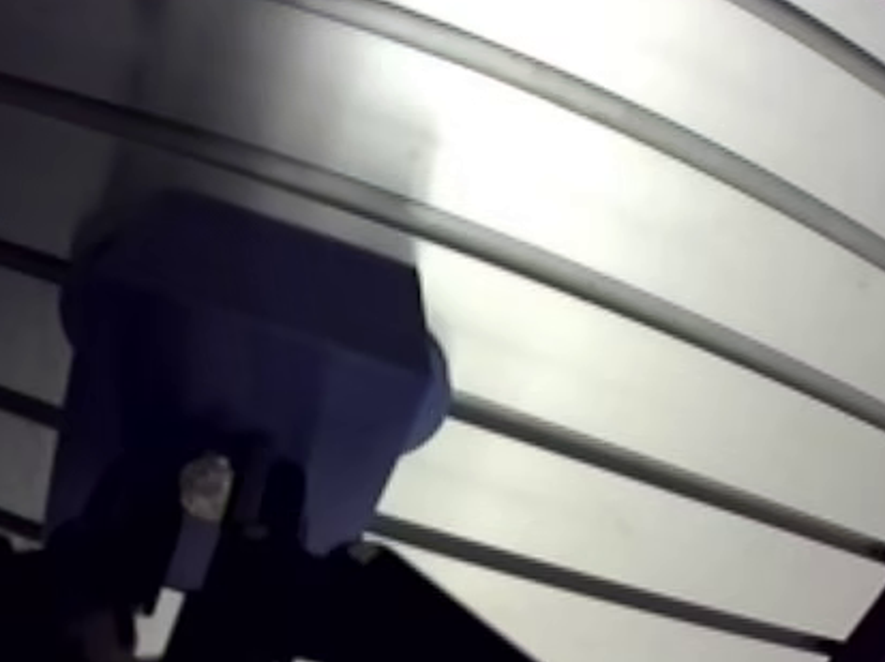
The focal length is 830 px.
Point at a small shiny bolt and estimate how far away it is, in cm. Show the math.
Pixel: (206, 474)
Opposite edges: (206, 455), (206, 521)
Apparent span = 521 - 455 = 66 px
Physical span ≈ 1.4 cm
Depth = focal length * physical span / apparent span = 830 * 1.4 / 66 = 17.6 cm
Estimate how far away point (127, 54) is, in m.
0.21
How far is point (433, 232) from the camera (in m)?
0.23
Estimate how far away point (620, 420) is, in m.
0.25
